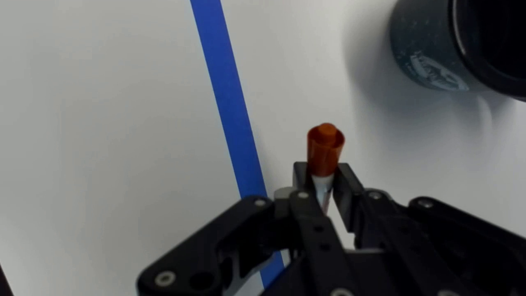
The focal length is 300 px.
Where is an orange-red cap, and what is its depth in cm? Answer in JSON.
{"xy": [326, 139], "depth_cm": 14.5}
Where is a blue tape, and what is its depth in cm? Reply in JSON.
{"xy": [208, 15], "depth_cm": 23.9}
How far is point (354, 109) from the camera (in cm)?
25.4
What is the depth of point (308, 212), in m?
0.12
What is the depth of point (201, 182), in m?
0.26
